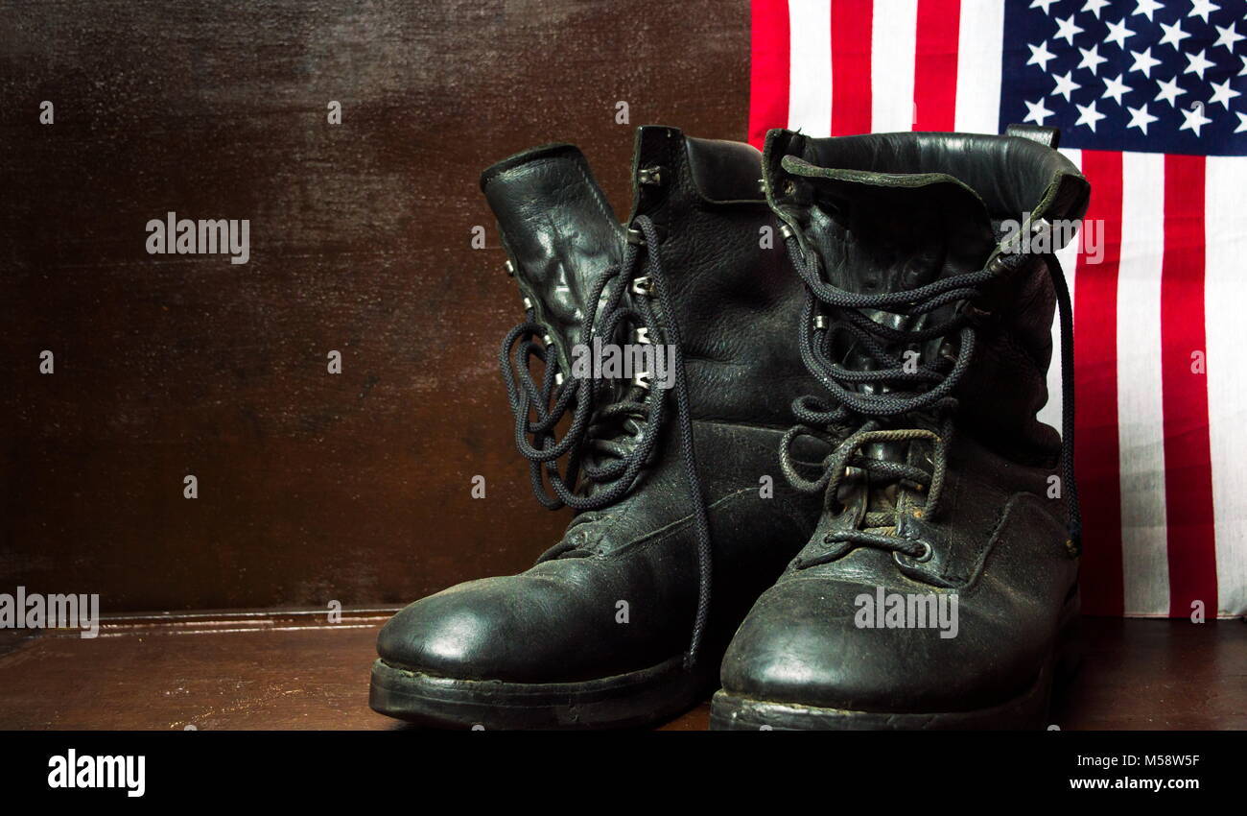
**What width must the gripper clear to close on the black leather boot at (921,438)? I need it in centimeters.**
10.6 centimeters, roughly.

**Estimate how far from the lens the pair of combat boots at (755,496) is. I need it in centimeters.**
Roughly 72.9 centimeters from the viewpoint.

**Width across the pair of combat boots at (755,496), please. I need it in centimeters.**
It's about 30.4 centimeters across.

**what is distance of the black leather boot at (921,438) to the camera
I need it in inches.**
Estimated at 25.8 inches.

